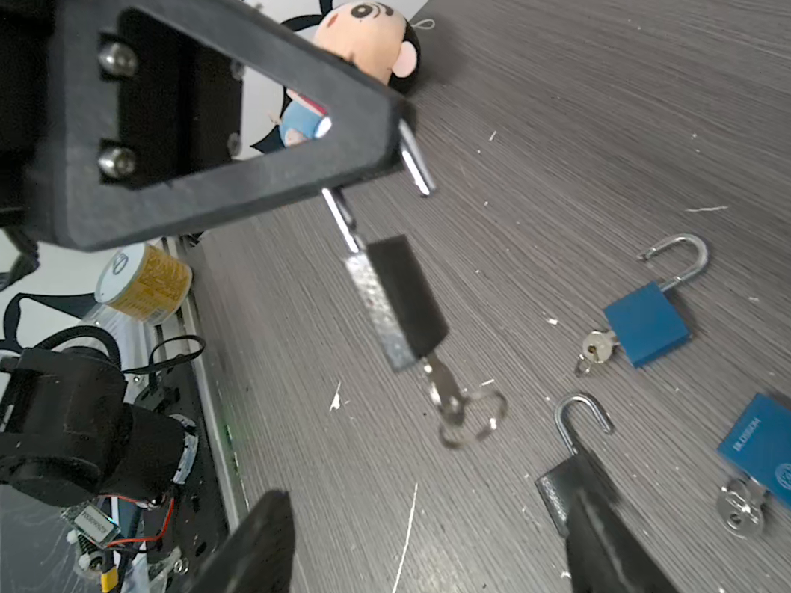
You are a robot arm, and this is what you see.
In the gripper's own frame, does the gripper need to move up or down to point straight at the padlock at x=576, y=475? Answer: down
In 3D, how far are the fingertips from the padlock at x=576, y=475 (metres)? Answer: 0.209 meters
